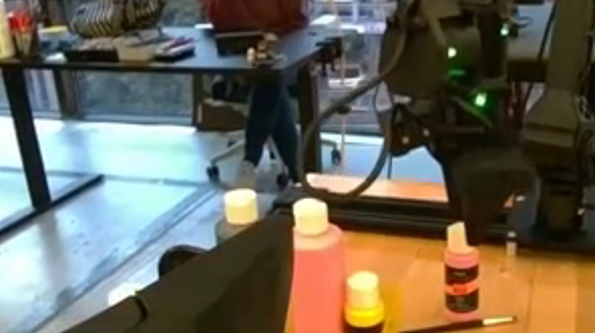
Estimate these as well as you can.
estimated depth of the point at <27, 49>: 253.1 centimeters
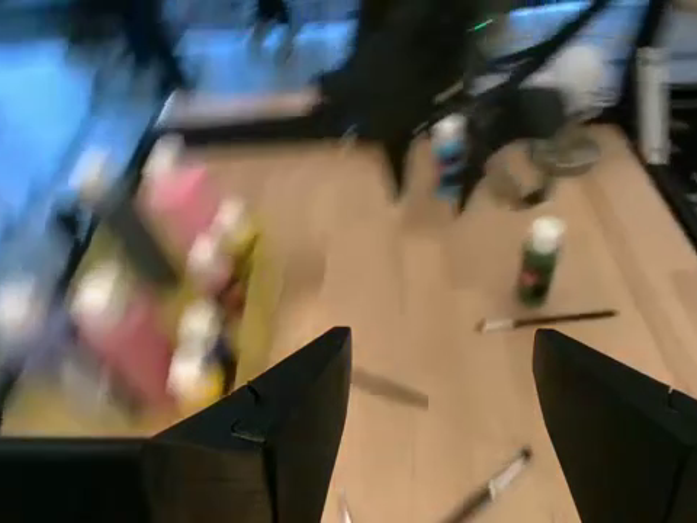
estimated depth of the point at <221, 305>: 49.5 centimeters
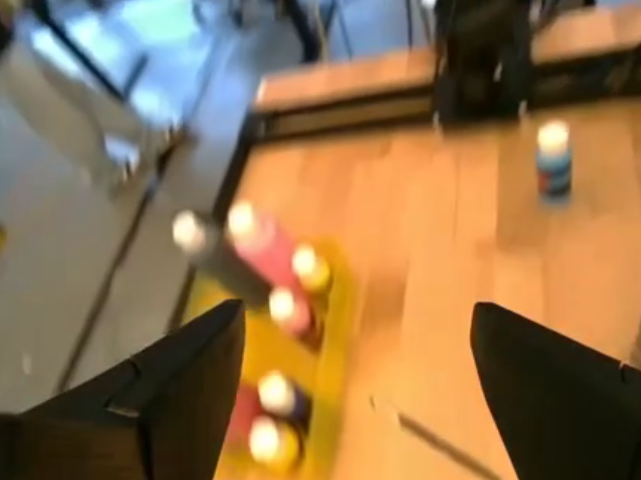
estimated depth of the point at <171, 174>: 234.3 centimeters
